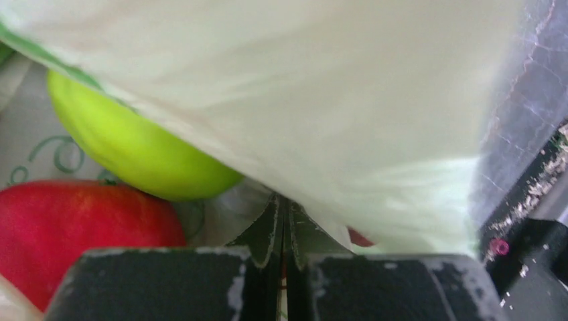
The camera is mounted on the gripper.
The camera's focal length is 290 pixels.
Checking: how far is the spot at (96,43) from my camera right now?
a) 30 mm
b) 63 mm
c) 131 mm
d) 273 mm
Answer:
c
If you stretched a string from the spot at (96,43) straight to the spot at (306,208), how long would it be?
a) 124 mm
b) 61 mm
Answer:
a
For the spot at (534,184) and the spot at (244,59), which is farther from the camera?
a) the spot at (244,59)
b) the spot at (534,184)
Answer:
b
please estimate depth for the spot at (34,172)
a) 140 mm
b) 584 mm
c) 286 mm
Answer:
a
Q: distance between the spot at (244,59) and the spot at (34,172)?
a) 117 mm
b) 56 mm
c) 27 mm
Answer:
a
What's the camera depth reading for the spot at (266,138)?
a) 145 mm
b) 74 mm
Answer:
a
Let me know the depth of the spot at (337,108).
a) 155 mm
b) 78 mm
c) 309 mm
d) 614 mm
Answer:
a
